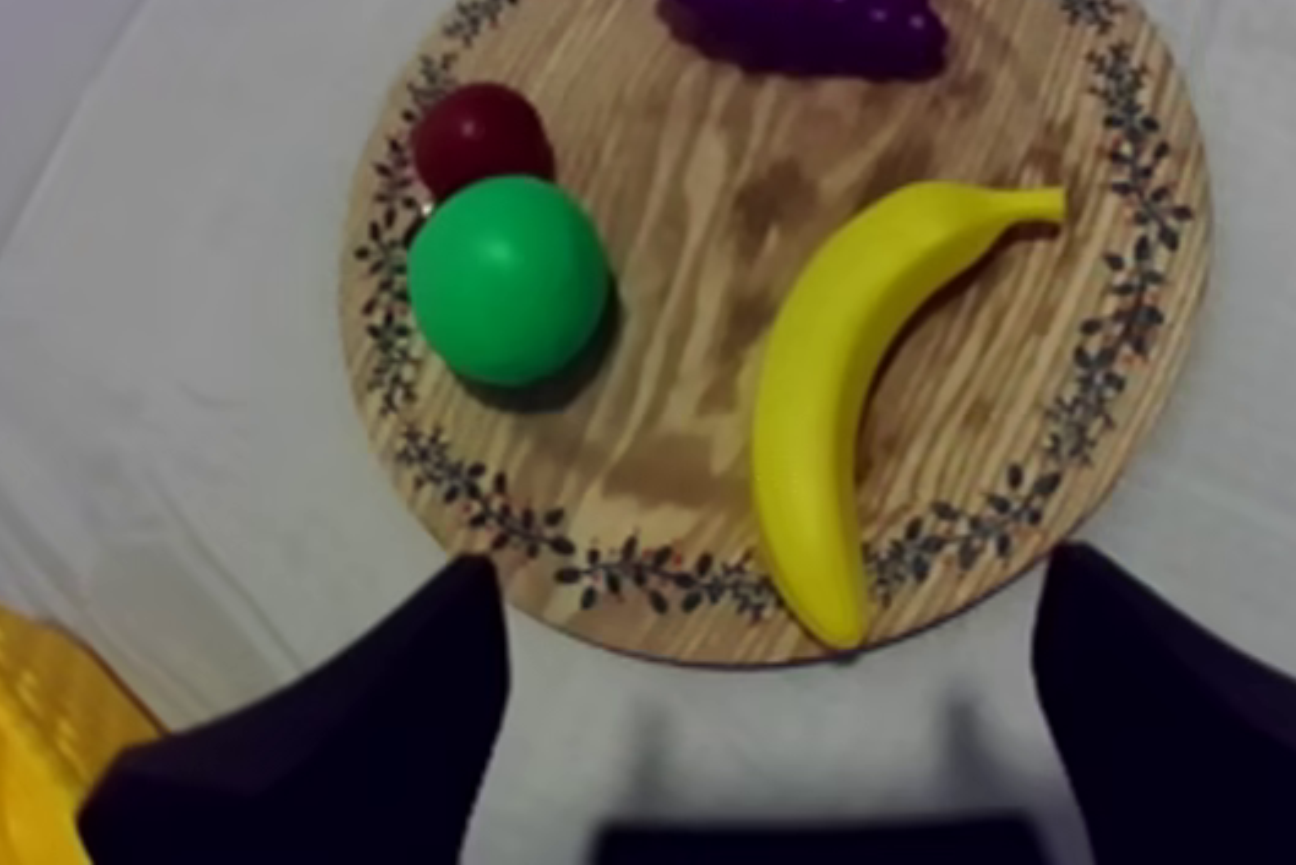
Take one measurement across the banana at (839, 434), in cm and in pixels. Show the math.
Real size ≈ 14.0 cm
Edge pixels: (772, 576), (960, 182)
Size in pixels = √((960 − 772)² + (576 − 182)²) = 437 px
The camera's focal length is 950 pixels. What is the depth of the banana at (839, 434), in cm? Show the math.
Depth = focal length × real size ÷ size in pixels = 950 × 14.0 ÷ 437 = 30.4 cm
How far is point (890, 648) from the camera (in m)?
0.295
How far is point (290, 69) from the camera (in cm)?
43.6
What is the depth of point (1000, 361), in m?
0.302
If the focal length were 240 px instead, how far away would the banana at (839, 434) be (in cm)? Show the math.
Depth = focal length × real size ÷ size in pixels = 240 × 14.0 ÷ 437 = 7.7 cm
